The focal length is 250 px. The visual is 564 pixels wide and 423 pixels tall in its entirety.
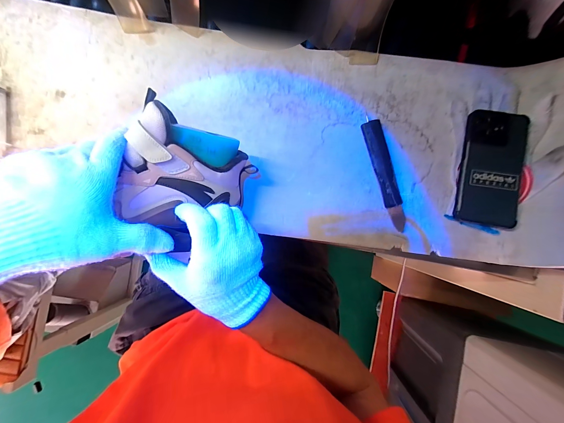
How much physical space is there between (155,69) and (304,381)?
492mm

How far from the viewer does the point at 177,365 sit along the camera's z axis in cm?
31.1

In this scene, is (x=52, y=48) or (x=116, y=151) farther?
(x=52, y=48)

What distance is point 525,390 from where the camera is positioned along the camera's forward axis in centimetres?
46.2

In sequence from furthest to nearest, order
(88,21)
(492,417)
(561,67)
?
(492,417), (88,21), (561,67)

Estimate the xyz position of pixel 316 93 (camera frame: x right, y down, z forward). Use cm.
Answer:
(5.3, -18.2, 37.7)

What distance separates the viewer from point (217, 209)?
26.7 centimetres

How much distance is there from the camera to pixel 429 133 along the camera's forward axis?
0.373 meters

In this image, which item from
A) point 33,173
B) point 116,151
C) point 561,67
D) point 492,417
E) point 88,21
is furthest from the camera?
point 492,417

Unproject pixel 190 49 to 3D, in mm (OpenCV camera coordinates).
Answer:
(-142, -253, 382)

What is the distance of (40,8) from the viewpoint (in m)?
0.389

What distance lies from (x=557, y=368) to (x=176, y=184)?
3.072ft

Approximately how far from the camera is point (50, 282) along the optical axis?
60.3 centimetres

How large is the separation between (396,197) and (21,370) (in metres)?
0.935

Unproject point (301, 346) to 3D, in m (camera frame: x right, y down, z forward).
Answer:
(0.027, 0.180, 0.328)

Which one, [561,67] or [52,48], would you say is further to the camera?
[52,48]

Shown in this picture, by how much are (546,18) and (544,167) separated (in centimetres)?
21.8

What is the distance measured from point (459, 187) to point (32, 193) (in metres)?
0.491

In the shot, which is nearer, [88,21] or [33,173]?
[33,173]

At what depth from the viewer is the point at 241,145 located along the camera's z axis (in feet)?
1.230

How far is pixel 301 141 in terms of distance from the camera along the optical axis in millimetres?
374

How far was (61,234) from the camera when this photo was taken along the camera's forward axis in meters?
0.202

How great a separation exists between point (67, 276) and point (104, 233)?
0.961m
